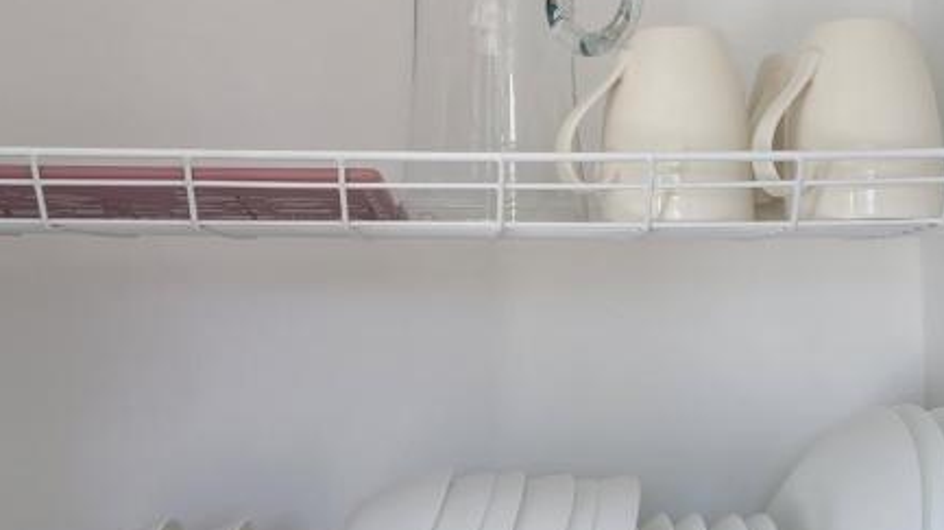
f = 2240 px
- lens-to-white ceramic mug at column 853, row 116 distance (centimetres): 118.6
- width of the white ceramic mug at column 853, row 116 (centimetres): 11.0
